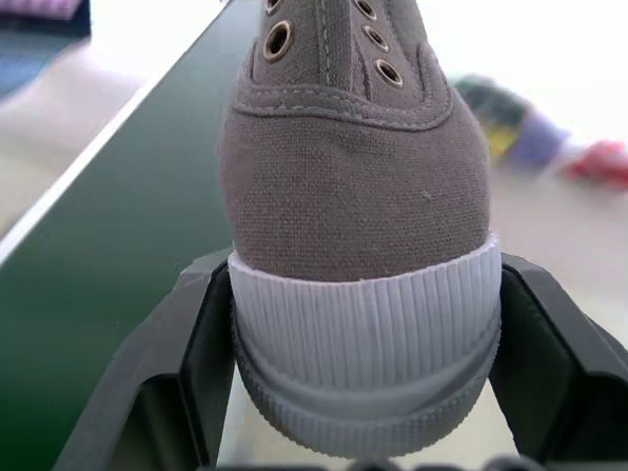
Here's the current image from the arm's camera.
* **range to the spot at (235,109):** 7.8 cm
* **lens-to-grey shoe at (352,197) distance:** 6.8 cm
* **measured depth of the spot at (276,357):** 7.2 cm
* **depth at the spot at (407,4):** 9.0 cm
* **the spot at (518,448) camera range:** 7.2 cm
* **the spot at (290,296) depth from viewpoint:** 6.8 cm
* **the spot at (478,311) depth from viewpoint:** 7.1 cm
* **distance between the spot at (478,311) and the grey shoe at (352,197):** 3.0 cm
